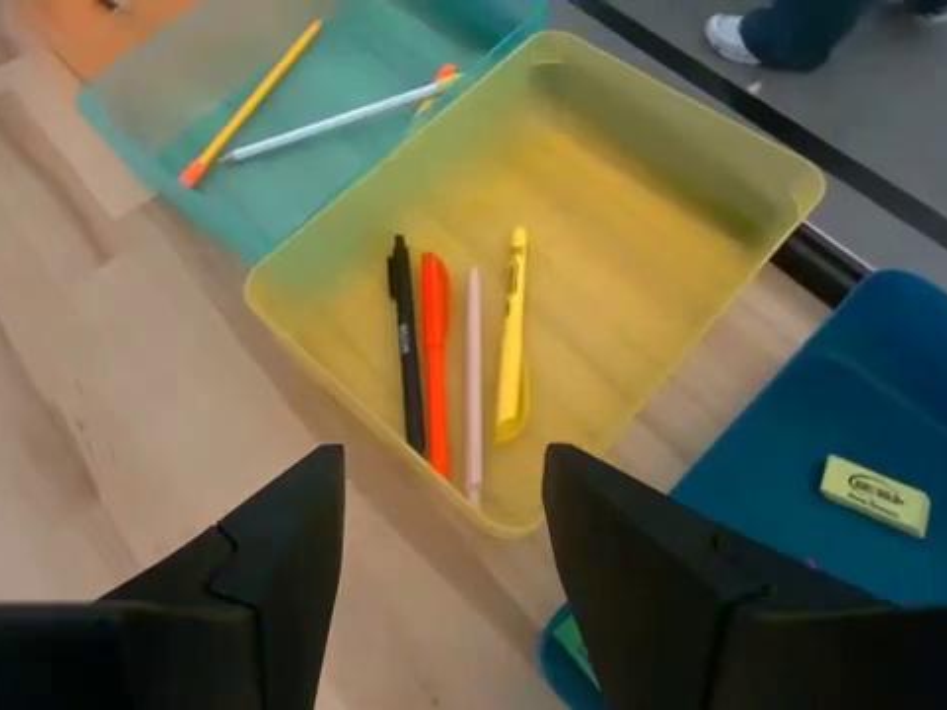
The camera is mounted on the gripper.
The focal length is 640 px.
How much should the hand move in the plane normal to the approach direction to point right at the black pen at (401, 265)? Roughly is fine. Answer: To center the black pen at (401, 265) on the tool axis, the gripper moves 1 cm to the left and 3 cm down.
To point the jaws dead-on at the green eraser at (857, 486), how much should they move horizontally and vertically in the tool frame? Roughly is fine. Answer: You'd move 22 cm to the right and 12 cm down.
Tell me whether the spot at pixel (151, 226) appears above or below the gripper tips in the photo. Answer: In the photo, the spot at pixel (151, 226) is above the gripper tips.
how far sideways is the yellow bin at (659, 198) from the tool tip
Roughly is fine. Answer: Maybe 16 cm to the right.
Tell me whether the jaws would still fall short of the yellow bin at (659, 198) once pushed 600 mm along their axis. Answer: no
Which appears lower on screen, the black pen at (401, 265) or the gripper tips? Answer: In the picture, the gripper tips appear lower than the black pen at (401, 265).
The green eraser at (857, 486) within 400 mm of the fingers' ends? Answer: yes
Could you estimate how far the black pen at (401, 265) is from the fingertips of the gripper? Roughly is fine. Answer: Close to 29 cm.
